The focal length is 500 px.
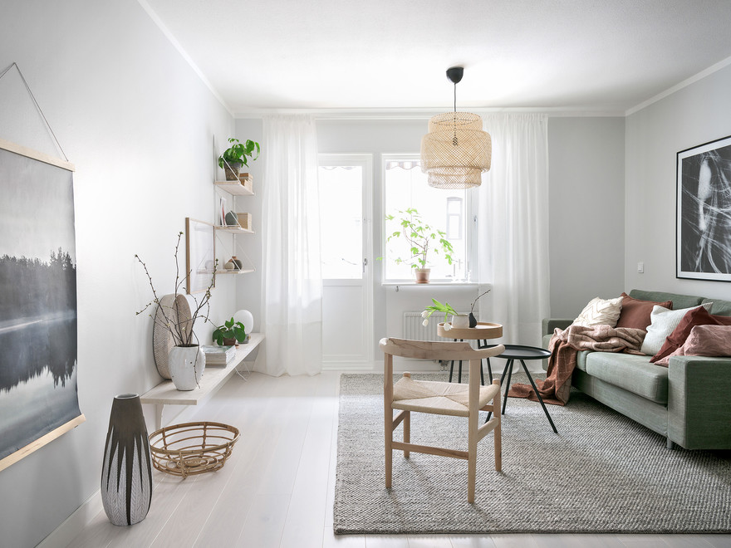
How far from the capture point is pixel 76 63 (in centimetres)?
209

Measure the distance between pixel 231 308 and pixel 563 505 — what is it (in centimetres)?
339

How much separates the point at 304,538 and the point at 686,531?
1.57 meters

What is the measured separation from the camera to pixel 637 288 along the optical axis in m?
4.98

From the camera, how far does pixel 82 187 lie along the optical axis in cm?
211

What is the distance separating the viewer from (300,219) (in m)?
4.85

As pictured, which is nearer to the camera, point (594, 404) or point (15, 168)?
point (15, 168)

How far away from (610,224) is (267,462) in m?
4.14

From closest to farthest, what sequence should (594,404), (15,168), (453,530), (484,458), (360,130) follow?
(15,168) < (453,530) < (484,458) < (594,404) < (360,130)

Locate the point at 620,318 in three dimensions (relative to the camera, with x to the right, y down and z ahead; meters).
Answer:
(2.06, 0.36, 4.14)

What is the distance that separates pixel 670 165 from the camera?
176 inches

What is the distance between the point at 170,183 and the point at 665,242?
4162 mm

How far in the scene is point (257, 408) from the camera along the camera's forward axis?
376cm

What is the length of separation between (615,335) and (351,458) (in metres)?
2.23

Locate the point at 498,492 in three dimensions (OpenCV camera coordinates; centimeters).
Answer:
(63, 104, 240)

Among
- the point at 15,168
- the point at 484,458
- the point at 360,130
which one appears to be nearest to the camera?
the point at 15,168

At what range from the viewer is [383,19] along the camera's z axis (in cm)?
305

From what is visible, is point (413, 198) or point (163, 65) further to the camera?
point (413, 198)

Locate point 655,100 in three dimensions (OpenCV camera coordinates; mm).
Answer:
(2644, -1587, 4660)

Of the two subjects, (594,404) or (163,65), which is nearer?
(163,65)

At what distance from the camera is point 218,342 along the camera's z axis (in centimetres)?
392

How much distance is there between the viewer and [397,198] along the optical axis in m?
5.10

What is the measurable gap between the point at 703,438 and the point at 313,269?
328cm
